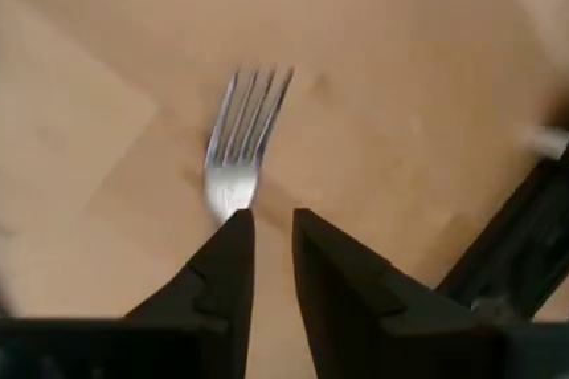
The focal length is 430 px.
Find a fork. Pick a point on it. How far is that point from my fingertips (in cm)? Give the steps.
Where the fingertips would meet: pixel (278, 225), depth ≈ 10.9 cm
Fork: pixel (241, 146), depth ≈ 18.2 cm
Forward = object depth − fingertip depth = 18.2 − 10.9 = 7.3 cm
Right of the fingertips ≈ -0.8 cm
Down from the fingertips ≈ -2.1 cm
Straight-line distance = √(forward² + right² + down²) = √(7.3² + (-0.8)² + (-2.1)²) = 7.6 cm
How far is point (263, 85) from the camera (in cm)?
17.6
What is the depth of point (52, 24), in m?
0.138
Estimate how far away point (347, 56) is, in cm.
18.8
